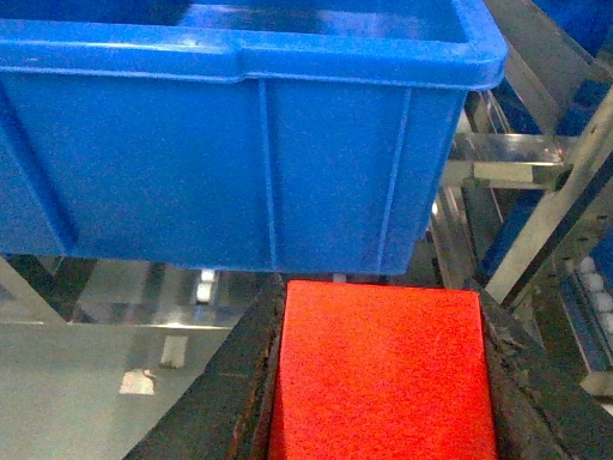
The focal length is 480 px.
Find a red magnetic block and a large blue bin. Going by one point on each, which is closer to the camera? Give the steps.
Red magnetic block: pixel (382, 373), depth ≈ 7.6 cm
Large blue bin: pixel (199, 76), depth ≈ 20.4 cm
Depths: 7.6 < 20.4
Closer to the camera: red magnetic block
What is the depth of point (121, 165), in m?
0.258
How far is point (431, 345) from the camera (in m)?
0.080
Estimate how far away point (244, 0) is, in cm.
66.6
